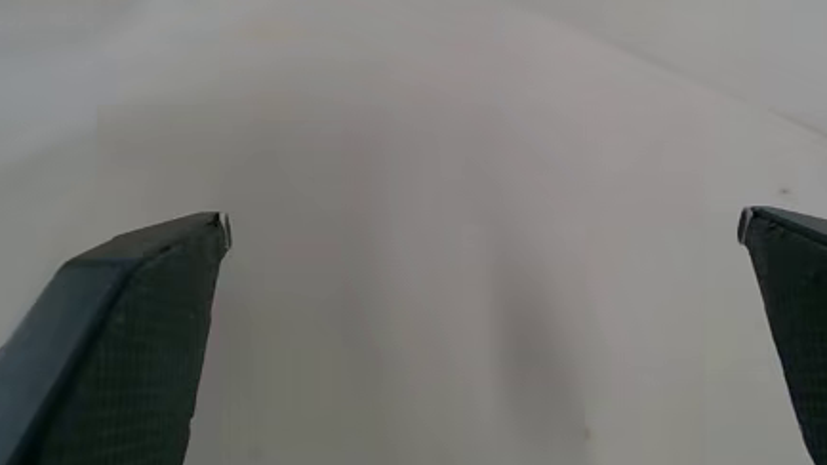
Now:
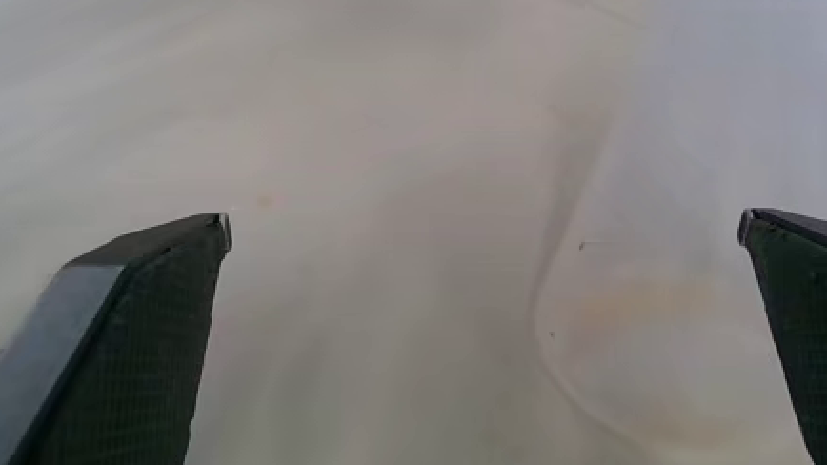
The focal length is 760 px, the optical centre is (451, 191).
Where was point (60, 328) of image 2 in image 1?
on the gripper
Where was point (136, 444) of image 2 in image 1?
on the gripper
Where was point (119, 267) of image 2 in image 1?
on the gripper
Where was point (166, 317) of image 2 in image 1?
on the gripper
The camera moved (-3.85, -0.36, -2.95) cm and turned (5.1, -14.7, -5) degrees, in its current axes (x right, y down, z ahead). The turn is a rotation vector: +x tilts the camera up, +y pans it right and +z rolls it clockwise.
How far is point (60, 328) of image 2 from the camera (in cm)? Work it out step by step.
Same point in image 1: it moves with the camera, so can't triangulate
Depth by eye ~ 6.6 cm
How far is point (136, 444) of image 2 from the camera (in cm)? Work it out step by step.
Same point in image 1: it moves with the camera, so can't triangulate
Depth by eye ~ 7.0 cm
